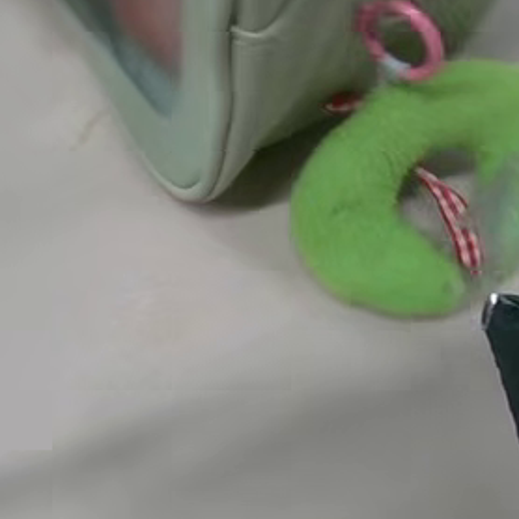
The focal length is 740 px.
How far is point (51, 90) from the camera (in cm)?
22.2
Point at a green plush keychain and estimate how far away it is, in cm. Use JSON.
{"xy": [490, 111], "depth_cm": 19.4}
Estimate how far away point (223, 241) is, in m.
0.191
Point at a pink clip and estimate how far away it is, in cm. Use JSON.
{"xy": [422, 25], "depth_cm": 17.2}
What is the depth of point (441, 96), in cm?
19.3
